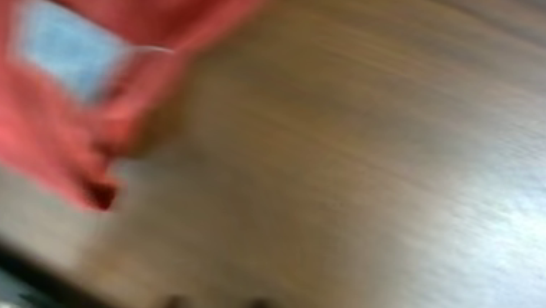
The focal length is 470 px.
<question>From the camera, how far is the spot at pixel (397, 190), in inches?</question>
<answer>8.4 inches</answer>
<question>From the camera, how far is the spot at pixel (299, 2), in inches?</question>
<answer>7.1 inches</answer>
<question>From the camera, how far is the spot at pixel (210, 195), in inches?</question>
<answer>10.2 inches</answer>
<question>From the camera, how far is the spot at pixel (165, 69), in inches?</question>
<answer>6.8 inches</answer>
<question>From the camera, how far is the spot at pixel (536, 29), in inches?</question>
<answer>6.3 inches</answer>
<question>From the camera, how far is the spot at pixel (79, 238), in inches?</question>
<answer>13.4 inches</answer>
